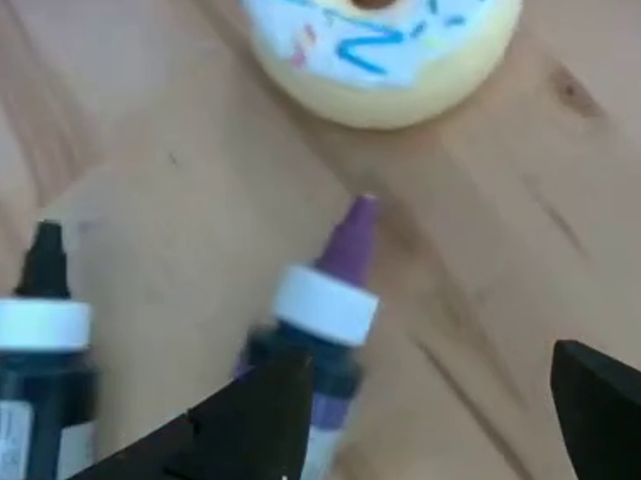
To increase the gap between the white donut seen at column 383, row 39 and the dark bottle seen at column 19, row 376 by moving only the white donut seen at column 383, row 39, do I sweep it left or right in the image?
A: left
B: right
B: right
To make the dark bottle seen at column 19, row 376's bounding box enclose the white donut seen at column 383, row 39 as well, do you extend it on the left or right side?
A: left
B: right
B: right
